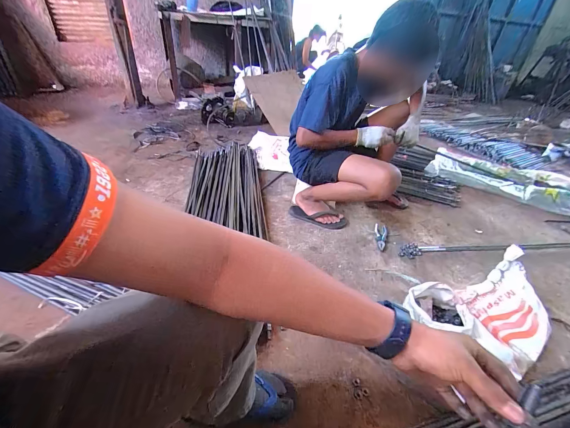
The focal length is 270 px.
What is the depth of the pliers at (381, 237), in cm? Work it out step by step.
Edge pixels: (381, 225), (381, 251)
Actual size parallel to the image plane ≈ 11.6 cm
Size in pixels = 251 − 225 = 26 px
Distance from the camera = focal length × actual size ÷ size in pixels = 270 × 11.6 ÷ 26 = 120.5 cm
